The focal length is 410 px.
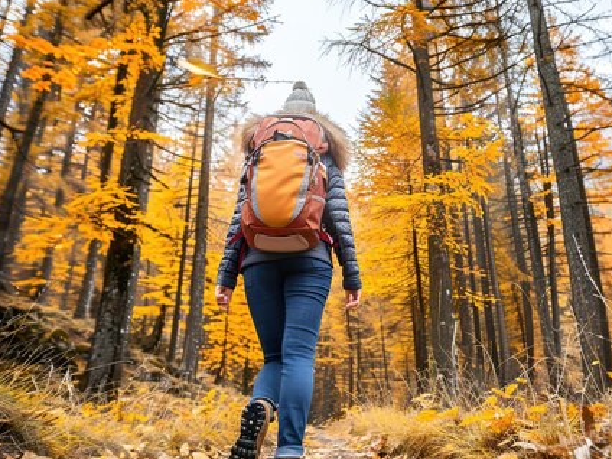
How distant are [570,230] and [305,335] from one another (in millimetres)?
3967

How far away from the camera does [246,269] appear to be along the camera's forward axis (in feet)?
7.65

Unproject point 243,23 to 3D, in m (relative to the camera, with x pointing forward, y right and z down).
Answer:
(6.59, -0.97, -3.27)

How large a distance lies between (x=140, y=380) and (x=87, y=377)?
567 centimetres

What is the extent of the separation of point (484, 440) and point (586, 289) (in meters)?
2.89

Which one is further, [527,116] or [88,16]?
[527,116]

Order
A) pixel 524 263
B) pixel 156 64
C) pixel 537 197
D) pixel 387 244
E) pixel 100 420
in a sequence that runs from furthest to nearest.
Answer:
pixel 524 263 → pixel 537 197 → pixel 387 244 → pixel 156 64 → pixel 100 420

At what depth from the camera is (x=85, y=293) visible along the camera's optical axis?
13.2m

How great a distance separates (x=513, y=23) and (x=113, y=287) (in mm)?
6712

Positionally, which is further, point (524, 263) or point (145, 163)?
point (524, 263)

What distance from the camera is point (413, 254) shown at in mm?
10072

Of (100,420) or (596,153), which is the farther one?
(596,153)

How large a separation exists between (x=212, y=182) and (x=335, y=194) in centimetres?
1663

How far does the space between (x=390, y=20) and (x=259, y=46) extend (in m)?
3.45

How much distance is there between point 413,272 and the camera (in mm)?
10499

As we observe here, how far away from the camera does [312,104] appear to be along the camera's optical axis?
282cm

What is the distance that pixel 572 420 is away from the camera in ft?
6.39

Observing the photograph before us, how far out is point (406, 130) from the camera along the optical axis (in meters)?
7.83

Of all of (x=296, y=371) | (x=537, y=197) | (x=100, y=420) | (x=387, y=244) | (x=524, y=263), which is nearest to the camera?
(x=296, y=371)

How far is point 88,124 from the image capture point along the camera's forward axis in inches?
468

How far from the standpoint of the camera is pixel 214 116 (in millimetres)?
13619

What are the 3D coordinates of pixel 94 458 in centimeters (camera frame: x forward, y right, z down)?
(274, -131, 144)

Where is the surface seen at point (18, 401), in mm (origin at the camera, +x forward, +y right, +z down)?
(2720, -1749, 1056)
